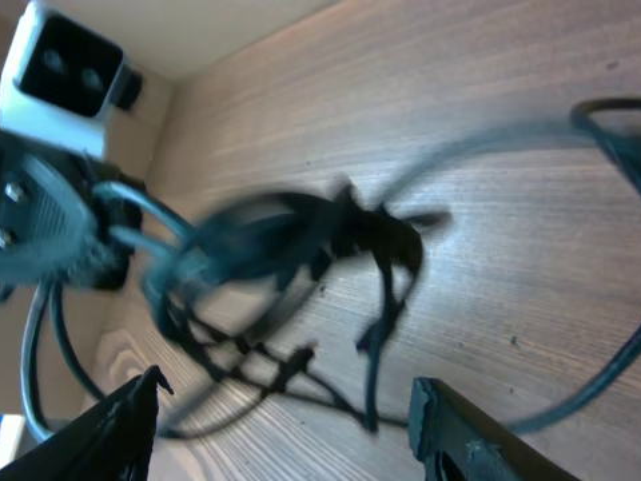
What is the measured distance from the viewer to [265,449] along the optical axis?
0.458 m

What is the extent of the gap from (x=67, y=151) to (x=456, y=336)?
29.0 cm

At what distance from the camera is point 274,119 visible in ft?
2.030

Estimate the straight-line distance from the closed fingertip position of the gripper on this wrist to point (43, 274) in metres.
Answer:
0.133

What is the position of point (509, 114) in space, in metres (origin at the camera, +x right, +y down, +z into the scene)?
(0.151, -0.101, 0.356)

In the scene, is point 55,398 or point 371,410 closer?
point 371,410

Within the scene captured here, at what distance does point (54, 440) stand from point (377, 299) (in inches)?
13.93

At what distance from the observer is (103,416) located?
0.070 meters

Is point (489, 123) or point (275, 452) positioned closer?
point (489, 123)

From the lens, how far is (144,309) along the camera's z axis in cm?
78.3

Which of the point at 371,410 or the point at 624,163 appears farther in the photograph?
the point at 371,410

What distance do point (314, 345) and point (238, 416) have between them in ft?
0.483

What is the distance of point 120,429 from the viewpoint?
0.072 meters

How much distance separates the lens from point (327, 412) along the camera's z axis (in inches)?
16.20

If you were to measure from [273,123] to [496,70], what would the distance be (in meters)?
0.326

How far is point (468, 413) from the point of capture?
3.01 inches

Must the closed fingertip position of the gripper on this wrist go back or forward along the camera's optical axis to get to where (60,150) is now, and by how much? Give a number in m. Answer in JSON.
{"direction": "forward", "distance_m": 0.091}

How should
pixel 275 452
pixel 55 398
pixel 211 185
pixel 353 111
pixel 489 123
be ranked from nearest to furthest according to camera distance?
pixel 489 123 < pixel 275 452 < pixel 353 111 < pixel 211 185 < pixel 55 398

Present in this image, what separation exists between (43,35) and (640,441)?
1.190 feet

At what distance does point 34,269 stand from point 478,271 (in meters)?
0.294

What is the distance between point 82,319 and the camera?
35.41 inches

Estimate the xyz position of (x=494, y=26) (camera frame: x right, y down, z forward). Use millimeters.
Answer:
(152, -188, 388)

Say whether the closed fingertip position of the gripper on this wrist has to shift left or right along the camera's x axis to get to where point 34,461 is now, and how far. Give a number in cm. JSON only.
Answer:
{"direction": "left", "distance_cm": 3.2}

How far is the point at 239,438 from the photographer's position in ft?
1.620

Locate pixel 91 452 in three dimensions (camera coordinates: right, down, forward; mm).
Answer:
(-34, 32, 62)

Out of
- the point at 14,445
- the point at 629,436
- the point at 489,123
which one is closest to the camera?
the point at 629,436

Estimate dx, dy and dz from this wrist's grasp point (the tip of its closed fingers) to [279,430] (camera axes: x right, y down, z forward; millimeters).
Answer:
(-36, 165, 356)
